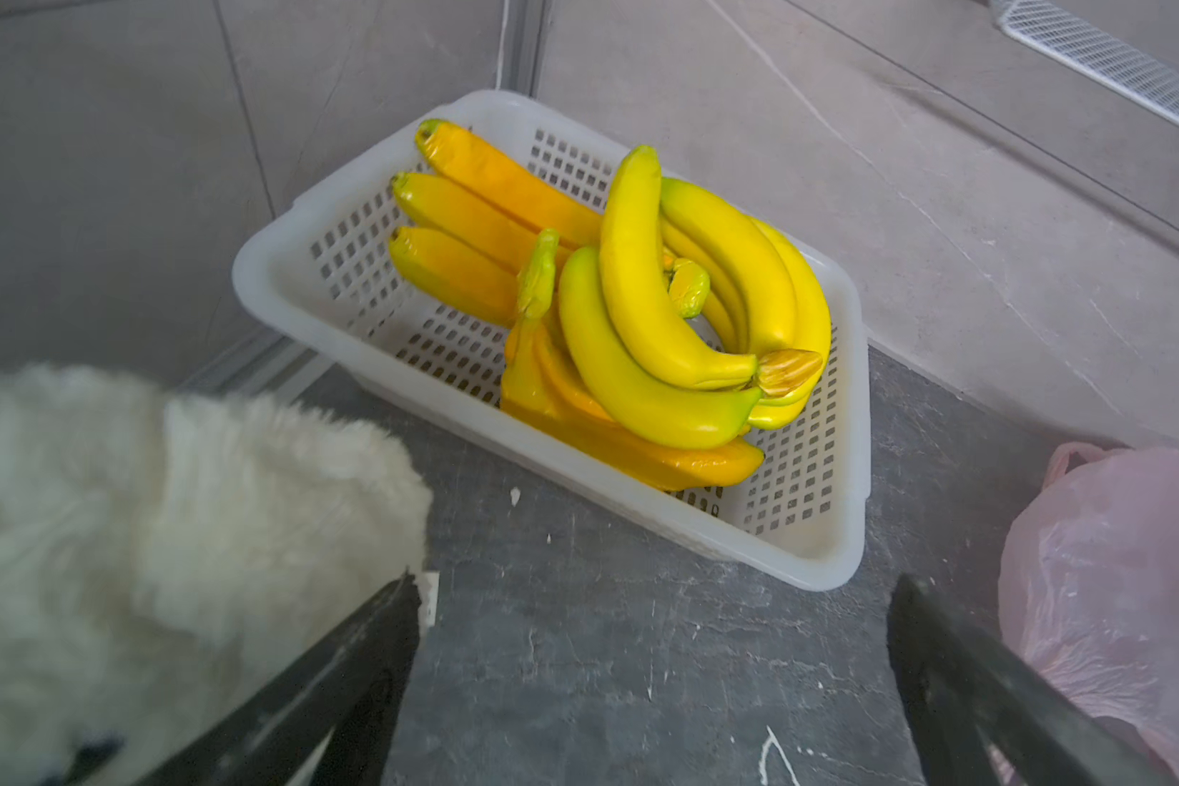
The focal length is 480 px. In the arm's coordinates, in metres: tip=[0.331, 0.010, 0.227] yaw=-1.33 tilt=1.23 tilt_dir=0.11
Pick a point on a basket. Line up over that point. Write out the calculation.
Basket: pixel (319, 284)
Where the gripper would land: (509, 728)
Gap right in the image: about -0.147 m
Gap up in the image: about 0.169 m
Image right, in the arm's axes = (cos(yaw), sin(yaw)) = (cos(-1.33), sin(-1.33)) = (0.238, -0.971)
Image up, in the arm's axes = (-sin(yaw), cos(yaw)) = (0.971, 0.238)
Move = gap right * image right + gap up * image up = -0.147 * (0.238, -0.971) + 0.169 * (0.971, 0.238) = (0.129, 0.183) m
New position = tip + move = (0.331, 0.010) + (0.129, 0.183) = (0.460, 0.193) m
Length of the move = sqrt(0.129^2 + 0.183^2) = 0.224 m
Lined up already (within 0.02 m)? 0.224 >= 0.02, so no
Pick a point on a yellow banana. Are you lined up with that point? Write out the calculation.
Yellow banana: pixel (663, 344)
Where the gripper would land: (509, 728)
Gap right in the image: about 0.035 m
Gap up in the image: about 0.147 m
Image right, in the arm's axes = (cos(yaw), sin(yaw)) = (cos(-1.33), sin(-1.33)) = (0.238, -0.971)
Image up, in the arm's axes = (-sin(yaw), cos(yaw)) = (0.971, 0.238)
Move = gap right * image right + gap up * image up = 0.035 * (0.238, -0.971) + 0.147 * (0.971, 0.238) = (0.151, 0.001) m
New position = tip + move = (0.331, 0.010) + (0.151, 0.001) = (0.482, 0.011) m
Length of the move = sqrt(0.151^2 + 0.001^2) = 0.151 m
Lined up (within 0.02 m)? 0.151 >= 0.02, so no
